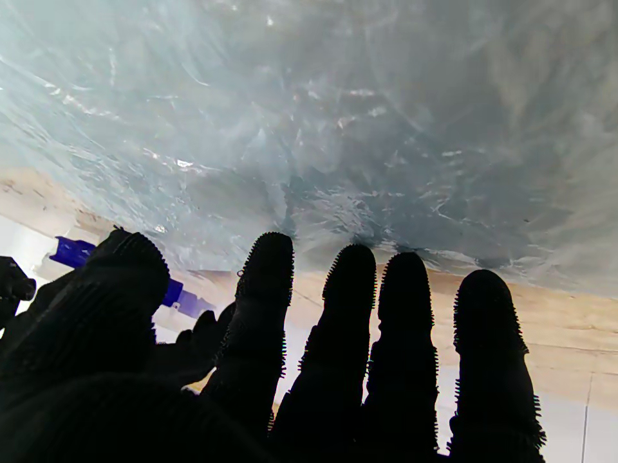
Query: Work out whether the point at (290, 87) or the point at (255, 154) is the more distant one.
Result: My answer is the point at (255, 154).
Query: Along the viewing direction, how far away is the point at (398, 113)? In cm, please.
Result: 8 centimetres from the camera.
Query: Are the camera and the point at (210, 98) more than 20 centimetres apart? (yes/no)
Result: no
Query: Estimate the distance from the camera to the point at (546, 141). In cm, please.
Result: I'd say 7 centimetres.
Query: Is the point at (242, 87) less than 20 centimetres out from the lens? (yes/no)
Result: yes
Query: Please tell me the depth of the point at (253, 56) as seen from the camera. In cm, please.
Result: That's 8 centimetres.
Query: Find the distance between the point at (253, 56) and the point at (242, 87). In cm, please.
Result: I get 1 centimetre.
